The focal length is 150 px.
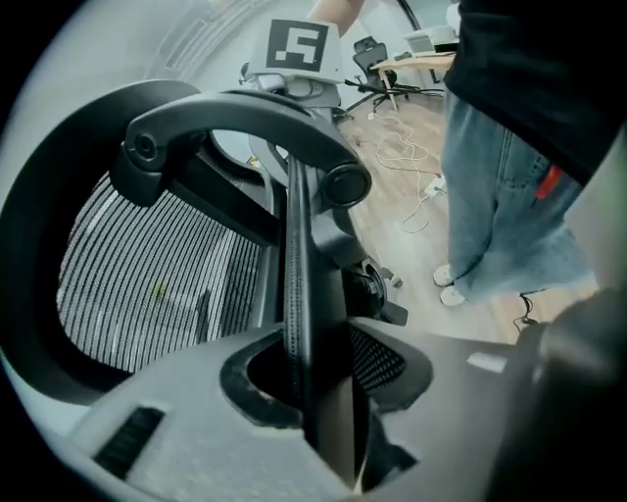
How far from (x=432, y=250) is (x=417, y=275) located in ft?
0.625

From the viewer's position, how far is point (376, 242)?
3.619 feet

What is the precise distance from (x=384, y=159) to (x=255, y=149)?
169.3 centimetres

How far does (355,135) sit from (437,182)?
5.319 feet

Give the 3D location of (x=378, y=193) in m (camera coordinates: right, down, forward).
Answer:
(0.574, -0.515, 1.261)

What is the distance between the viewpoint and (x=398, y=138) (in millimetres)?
1346

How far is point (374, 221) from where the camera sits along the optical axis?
1185mm

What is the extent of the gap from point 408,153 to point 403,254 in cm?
108.2

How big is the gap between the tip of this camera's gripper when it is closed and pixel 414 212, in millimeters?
1191

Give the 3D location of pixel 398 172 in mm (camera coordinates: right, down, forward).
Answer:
(771, -730, 1201)

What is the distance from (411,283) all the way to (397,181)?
2.963 ft

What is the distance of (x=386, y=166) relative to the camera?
1.319 m

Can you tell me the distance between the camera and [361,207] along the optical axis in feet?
4.352

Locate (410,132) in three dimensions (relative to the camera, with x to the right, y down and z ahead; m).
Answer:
(1.077, -1.331, 1.255)

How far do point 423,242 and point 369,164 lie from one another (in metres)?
1.100

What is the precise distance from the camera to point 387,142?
1.430m

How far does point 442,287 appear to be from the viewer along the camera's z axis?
719 mm

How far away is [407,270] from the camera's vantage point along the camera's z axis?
2.921 feet

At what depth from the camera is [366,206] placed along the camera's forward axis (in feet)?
4.240
